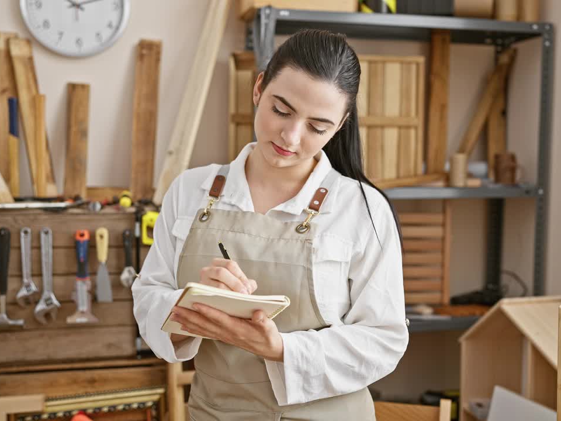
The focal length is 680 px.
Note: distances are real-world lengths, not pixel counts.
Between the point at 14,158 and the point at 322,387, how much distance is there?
1.67 meters

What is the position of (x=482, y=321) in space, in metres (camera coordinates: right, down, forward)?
(0.68, 0.37, 2.27)

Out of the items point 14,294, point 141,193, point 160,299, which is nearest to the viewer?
point 160,299

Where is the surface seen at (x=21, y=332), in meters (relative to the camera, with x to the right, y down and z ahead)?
(-0.84, 0.40, 2.26)

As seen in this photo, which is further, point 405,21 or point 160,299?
point 405,21

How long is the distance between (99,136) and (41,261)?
0.65 m

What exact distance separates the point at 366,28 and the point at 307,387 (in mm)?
1757

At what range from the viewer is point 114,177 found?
8.89ft

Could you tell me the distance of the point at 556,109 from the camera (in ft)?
8.23

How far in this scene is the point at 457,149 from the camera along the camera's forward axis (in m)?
2.91

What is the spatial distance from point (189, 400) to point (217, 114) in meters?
1.54

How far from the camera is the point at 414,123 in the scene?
2605 mm

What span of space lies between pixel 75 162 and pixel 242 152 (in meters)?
1.31

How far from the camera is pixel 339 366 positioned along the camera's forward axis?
1287 millimetres

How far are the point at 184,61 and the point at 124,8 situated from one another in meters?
0.29

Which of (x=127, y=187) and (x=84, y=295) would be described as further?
(x=127, y=187)

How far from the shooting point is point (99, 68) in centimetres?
267

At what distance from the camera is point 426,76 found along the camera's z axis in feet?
9.37

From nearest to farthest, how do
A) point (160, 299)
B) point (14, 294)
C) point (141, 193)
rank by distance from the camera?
point (160, 299) → point (14, 294) → point (141, 193)

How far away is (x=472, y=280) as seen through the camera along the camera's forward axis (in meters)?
2.97

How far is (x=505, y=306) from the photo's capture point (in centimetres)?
218

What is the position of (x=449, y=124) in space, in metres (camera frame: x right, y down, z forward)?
(0.72, -0.37, 2.90)

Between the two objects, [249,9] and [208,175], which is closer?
[208,175]
